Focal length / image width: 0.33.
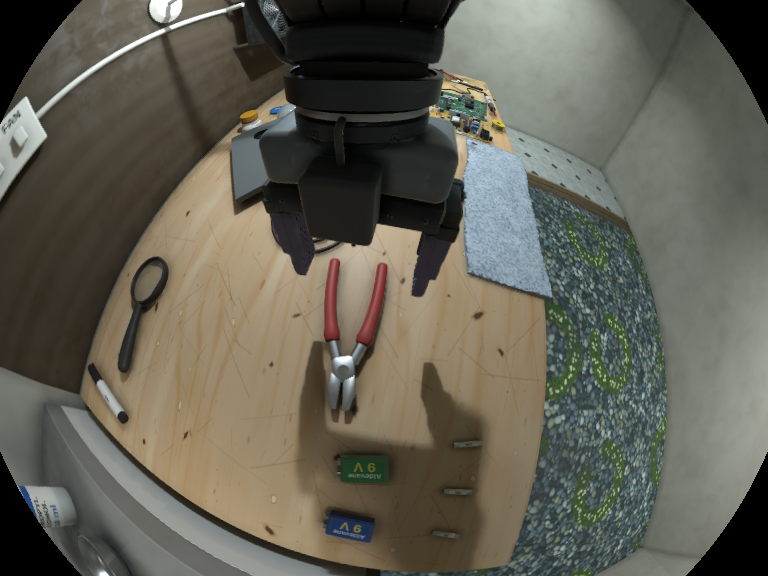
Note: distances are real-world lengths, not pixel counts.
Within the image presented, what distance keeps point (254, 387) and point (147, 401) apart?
0.583 feet

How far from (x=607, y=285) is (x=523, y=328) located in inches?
63.33

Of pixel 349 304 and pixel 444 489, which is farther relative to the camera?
pixel 349 304

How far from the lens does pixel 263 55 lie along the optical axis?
16.98 inches

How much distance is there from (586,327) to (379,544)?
56.93 inches

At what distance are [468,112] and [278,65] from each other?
0.598 m

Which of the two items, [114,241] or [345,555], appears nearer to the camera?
[345,555]

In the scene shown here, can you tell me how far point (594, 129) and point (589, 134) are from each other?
0.090 m

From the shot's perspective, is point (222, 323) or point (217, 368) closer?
point (217, 368)

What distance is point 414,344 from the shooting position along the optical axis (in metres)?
0.267

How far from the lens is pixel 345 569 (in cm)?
15.8

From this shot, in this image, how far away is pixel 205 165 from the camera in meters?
0.401

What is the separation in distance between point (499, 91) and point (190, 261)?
2.691 metres

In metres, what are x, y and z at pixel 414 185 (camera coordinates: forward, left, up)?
(0.106, -0.014, 0.046)

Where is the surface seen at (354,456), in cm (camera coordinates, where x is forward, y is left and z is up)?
(20.3, 2.8, -16.1)

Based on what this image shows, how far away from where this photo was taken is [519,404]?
0.783 feet

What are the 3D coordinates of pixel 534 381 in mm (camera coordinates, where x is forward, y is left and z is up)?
(251, -181, -113)

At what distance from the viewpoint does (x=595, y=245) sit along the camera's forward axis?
1.358 metres

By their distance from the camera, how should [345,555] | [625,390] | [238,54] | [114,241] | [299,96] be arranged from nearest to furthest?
1. [299,96]
2. [345,555]
3. [114,241]
4. [238,54]
5. [625,390]

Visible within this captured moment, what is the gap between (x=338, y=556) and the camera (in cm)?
15.1

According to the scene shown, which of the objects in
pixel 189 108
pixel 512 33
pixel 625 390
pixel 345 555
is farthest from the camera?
pixel 512 33

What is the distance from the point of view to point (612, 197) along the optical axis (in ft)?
5.675

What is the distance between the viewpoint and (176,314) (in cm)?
25.8
